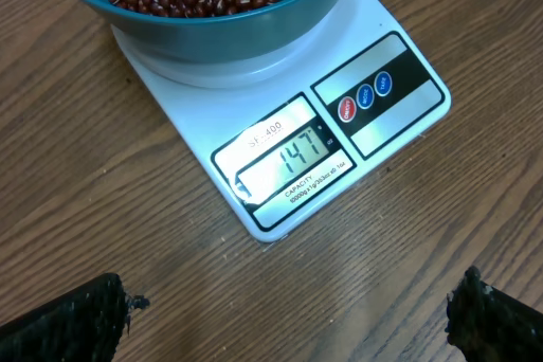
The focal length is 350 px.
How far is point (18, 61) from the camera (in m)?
0.23
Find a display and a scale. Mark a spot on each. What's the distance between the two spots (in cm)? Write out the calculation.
Display: pixel (290, 157), depth ~ 20.3 cm
Scale: pixel (290, 118), depth ~ 20.6 cm
Difference across the image ~ 2.3 cm
Depth difference = 20.6 - 20.3 = 0.3 cm
Distance = sqrt(difference across the image**2 + depth difference**2) = sqrt(2.3**2 + 0.3**2) = 2.3 cm
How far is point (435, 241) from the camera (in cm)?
21.2
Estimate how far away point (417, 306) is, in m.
0.20
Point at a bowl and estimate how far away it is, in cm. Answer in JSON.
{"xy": [227, 38], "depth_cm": 14.4}
